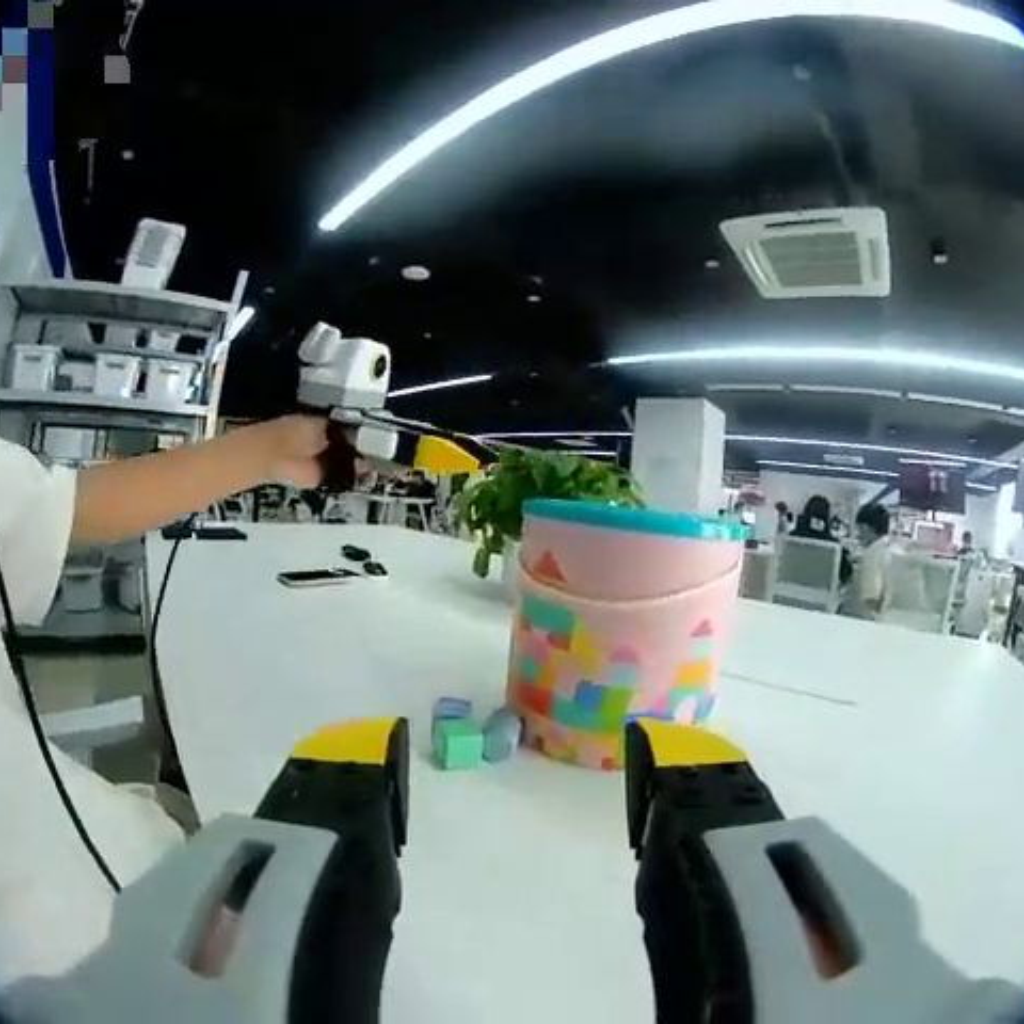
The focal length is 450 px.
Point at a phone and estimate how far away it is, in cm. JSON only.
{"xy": [310, 577], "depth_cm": 81.6}
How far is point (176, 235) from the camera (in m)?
1.562
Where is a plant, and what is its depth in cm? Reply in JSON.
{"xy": [523, 474], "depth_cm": 74.4}
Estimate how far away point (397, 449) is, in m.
0.346
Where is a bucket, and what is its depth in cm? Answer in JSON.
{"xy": [624, 587], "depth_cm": 29.7}
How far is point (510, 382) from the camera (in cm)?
560.1
